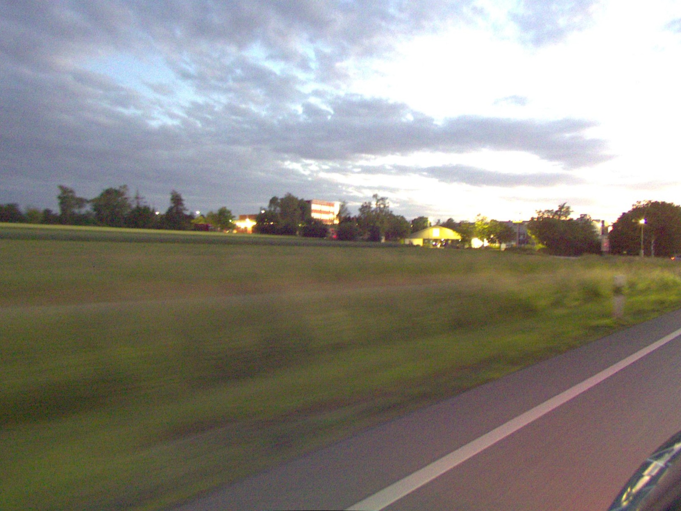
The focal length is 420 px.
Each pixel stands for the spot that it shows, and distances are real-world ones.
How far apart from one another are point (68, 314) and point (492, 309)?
8168 millimetres

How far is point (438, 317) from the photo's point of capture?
871 centimetres

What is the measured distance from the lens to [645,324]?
925 cm

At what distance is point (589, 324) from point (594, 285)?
253 inches

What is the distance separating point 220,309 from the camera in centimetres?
670

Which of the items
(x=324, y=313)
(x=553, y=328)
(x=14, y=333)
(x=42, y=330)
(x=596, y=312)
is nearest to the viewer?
(x=14, y=333)

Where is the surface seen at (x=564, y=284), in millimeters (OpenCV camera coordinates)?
(6971, 869, 13545)

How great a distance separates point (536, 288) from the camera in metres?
12.5

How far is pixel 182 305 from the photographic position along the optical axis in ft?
19.5

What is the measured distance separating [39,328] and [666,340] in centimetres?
970

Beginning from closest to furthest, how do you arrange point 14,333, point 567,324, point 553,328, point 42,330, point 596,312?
point 14,333, point 42,330, point 553,328, point 567,324, point 596,312

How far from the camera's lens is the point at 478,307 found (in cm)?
964

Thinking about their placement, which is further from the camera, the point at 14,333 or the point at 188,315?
the point at 188,315

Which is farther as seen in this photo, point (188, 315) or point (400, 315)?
point (400, 315)

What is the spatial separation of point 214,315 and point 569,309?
375 inches

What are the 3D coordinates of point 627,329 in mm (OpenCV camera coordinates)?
(5654, 1399, 8655)

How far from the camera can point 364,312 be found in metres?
7.73

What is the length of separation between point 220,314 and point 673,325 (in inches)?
360

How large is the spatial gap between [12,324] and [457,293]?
815 centimetres

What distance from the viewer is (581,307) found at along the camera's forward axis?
11.9m

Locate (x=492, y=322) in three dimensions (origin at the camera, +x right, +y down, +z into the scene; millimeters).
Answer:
(3286, 1383, 9336)

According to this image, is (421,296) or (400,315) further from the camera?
(421,296)

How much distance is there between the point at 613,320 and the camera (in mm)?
9253
